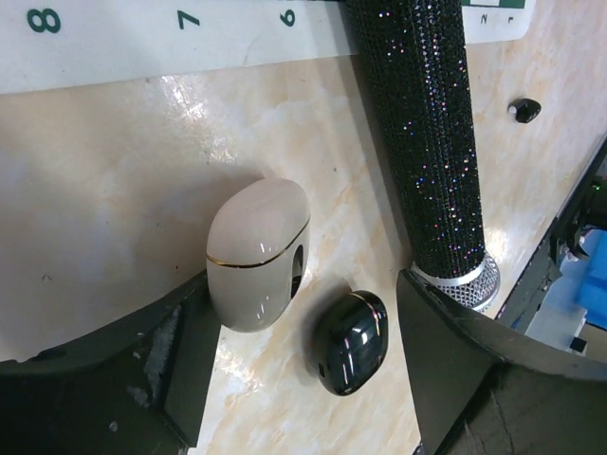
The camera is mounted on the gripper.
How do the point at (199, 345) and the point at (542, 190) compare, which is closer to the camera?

the point at (199, 345)

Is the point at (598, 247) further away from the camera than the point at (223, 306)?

yes

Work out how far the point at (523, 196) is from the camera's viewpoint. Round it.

38 cm

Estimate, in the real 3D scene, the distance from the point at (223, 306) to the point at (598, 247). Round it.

82 cm

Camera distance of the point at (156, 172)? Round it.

13 cm

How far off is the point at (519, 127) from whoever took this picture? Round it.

32 cm

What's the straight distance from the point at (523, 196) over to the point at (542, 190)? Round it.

5 cm

